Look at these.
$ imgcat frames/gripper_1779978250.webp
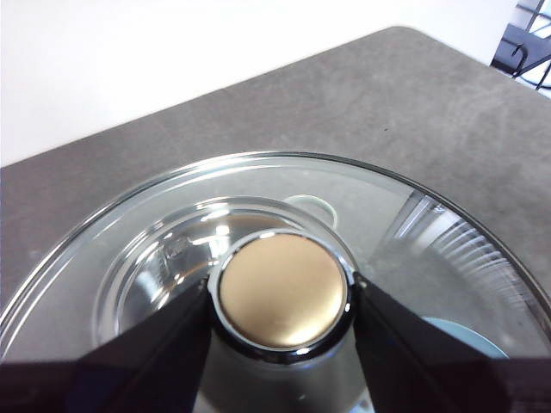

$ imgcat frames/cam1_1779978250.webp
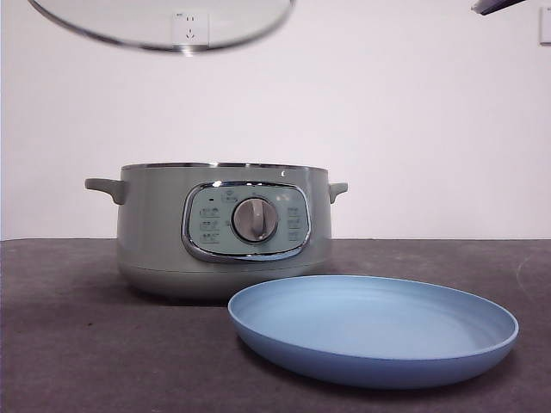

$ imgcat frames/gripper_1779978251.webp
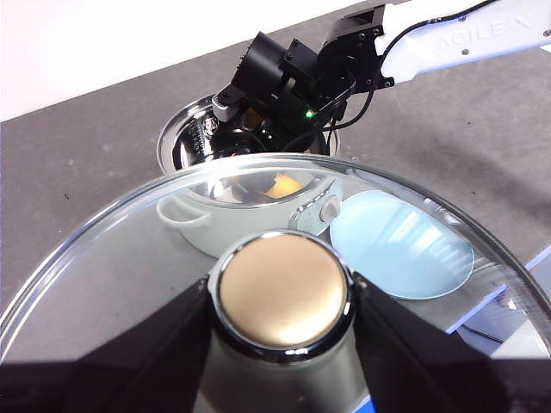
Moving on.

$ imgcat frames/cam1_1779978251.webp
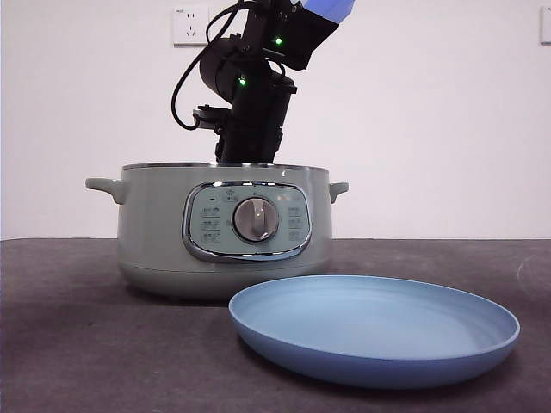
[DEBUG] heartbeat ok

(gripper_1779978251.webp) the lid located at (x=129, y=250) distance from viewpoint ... 20.2 in
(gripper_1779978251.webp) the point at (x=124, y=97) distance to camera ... 32.3 in
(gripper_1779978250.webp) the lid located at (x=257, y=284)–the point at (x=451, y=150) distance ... 25.9 in
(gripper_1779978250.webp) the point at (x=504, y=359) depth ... 2.3 in
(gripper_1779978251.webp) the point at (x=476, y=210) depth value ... 23.5 in
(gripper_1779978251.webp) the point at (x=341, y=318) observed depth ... 4.0 in
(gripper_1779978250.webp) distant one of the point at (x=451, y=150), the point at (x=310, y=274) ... the point at (x=451, y=150)
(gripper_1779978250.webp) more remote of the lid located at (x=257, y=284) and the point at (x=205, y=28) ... the point at (x=205, y=28)
